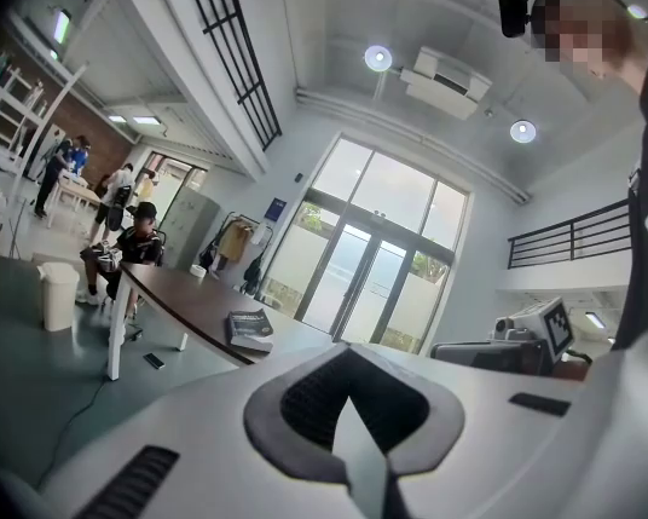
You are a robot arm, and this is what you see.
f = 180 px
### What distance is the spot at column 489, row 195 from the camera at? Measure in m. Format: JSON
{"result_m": 3.24}

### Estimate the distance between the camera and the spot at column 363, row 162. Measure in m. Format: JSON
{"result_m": 3.93}

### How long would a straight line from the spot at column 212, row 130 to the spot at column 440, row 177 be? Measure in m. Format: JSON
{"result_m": 4.80}

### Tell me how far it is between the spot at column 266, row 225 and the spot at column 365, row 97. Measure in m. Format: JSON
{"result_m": 4.01}

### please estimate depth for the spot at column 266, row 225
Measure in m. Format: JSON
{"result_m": 3.31}

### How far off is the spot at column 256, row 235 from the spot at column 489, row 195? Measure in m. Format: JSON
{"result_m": 5.29}

